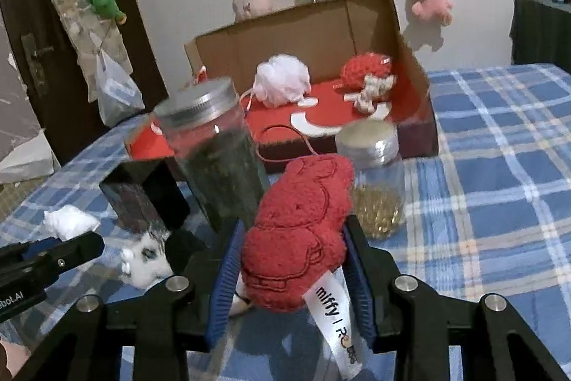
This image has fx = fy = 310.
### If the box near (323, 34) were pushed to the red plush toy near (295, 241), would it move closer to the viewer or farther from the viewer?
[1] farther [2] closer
2

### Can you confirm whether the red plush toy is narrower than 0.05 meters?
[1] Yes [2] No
1

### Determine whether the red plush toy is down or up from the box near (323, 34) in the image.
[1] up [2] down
2

